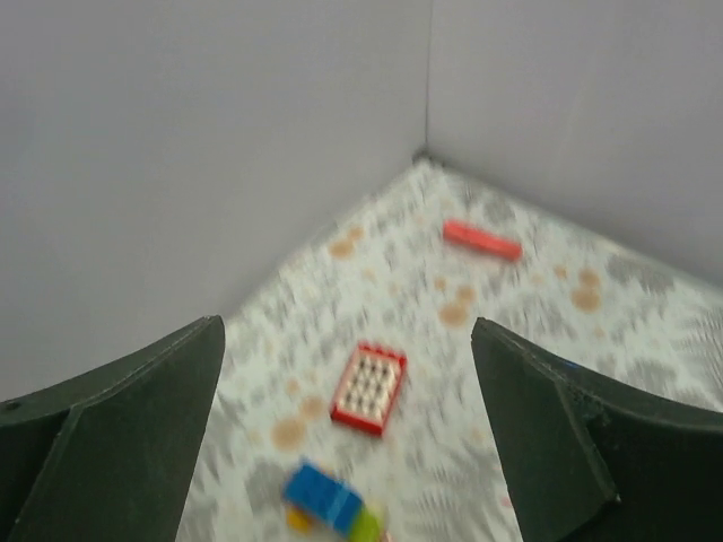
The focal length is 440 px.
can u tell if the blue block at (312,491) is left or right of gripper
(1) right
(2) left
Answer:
(2) left
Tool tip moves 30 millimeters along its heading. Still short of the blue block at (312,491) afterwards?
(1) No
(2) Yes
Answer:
(1) No
